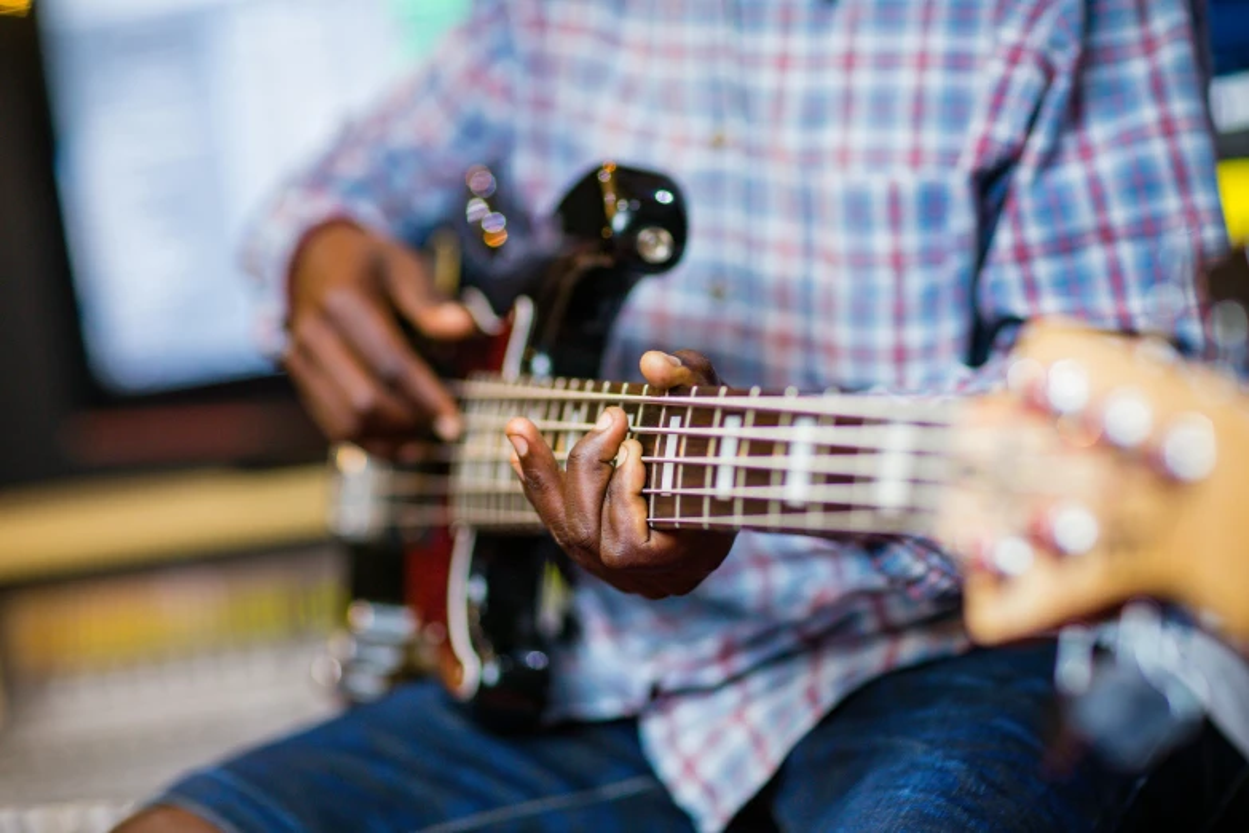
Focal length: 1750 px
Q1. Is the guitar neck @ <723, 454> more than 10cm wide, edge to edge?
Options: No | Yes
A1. No

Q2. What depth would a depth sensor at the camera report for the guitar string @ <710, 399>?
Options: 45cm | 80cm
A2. 80cm

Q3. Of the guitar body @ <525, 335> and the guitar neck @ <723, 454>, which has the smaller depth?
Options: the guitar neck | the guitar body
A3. the guitar neck

